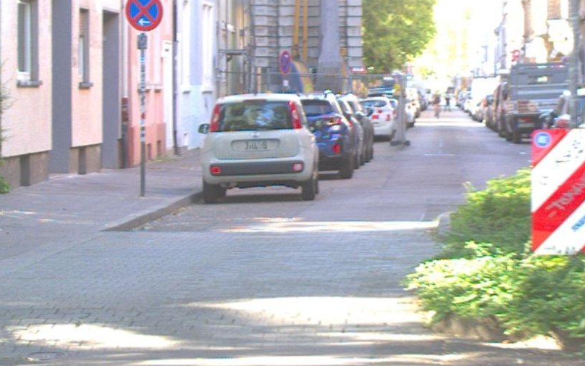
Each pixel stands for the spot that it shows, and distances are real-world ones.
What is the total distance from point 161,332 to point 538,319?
102 inches

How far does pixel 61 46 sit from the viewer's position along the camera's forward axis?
37474 mm

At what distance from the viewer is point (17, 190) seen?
110ft

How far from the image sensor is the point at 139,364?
1472 centimetres

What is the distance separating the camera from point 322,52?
69.0m

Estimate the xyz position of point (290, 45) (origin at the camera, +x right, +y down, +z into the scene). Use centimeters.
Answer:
(-6, -382, 6916)

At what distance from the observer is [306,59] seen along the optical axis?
5924cm

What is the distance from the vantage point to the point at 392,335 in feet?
50.6

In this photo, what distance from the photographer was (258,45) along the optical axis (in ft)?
239

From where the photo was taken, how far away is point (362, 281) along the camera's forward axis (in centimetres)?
1881

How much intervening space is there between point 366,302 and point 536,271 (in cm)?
180

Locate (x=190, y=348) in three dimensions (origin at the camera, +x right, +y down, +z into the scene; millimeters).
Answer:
(-628, 1017, 15367)

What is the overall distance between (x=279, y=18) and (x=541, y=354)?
5491 centimetres

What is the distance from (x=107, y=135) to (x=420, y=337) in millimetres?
27132

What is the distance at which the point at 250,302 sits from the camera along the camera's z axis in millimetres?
17022

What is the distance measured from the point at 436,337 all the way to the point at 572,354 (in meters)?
1.06

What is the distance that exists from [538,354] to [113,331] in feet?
9.65

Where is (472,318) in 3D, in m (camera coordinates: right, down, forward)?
(1.08, 0.81, 14.92)
